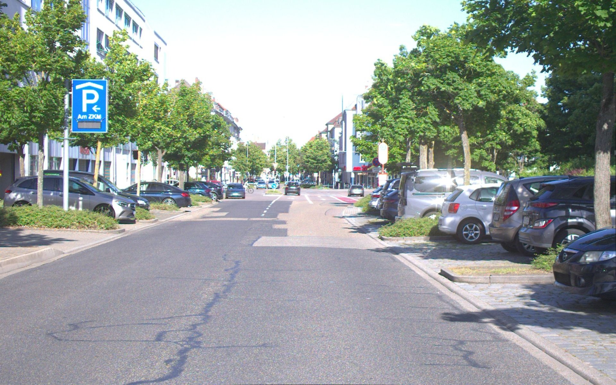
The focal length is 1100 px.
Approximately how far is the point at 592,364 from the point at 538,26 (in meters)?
8.64

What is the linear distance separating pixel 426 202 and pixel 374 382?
22508mm

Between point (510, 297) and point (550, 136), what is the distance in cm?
6208

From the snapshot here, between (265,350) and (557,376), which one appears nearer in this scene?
(557,376)

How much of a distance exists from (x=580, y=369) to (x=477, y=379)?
103 centimetres

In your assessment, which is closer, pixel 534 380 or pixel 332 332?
pixel 534 380

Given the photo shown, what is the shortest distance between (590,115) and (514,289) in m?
53.7

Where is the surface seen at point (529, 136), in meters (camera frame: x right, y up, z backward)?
(14.71, 3.39, -72.44)

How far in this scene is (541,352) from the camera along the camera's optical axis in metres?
10.1

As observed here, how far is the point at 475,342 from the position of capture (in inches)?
422

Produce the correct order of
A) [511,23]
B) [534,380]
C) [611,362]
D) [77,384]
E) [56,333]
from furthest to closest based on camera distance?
1. [511,23]
2. [56,333]
3. [611,362]
4. [534,380]
5. [77,384]

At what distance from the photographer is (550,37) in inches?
664

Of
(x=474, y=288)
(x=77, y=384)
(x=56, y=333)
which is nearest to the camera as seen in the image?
(x=77, y=384)

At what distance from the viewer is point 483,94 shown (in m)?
28.5

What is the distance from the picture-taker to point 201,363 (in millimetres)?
8970

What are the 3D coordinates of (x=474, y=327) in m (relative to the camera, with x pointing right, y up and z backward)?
(1.82, -1.49, -11.85)

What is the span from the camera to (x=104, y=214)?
31.8 metres

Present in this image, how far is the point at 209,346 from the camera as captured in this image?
9.92 meters

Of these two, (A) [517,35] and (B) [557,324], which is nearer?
(B) [557,324]

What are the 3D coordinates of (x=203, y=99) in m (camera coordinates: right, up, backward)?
(-5.88, 5.09, -63.05)

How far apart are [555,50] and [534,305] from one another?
19.2ft

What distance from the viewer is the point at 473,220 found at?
2659cm

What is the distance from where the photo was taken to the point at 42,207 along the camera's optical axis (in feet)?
103
